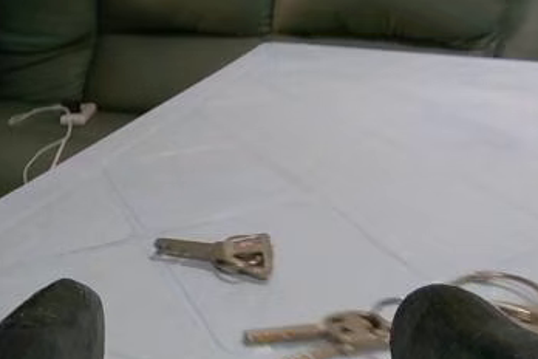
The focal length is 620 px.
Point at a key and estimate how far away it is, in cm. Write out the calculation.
Position in the image: (237, 256)
Opposite edges: (166, 256), (272, 256)
Apparent size = 272 - 166 = 106 px
Real size ~ 5.2 cm
Depth = focal length * real size / apparent size = 620 * 5.2 / 106 = 30.4 cm
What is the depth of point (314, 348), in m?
0.232
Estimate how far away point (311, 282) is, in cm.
27.7
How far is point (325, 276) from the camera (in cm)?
28.3
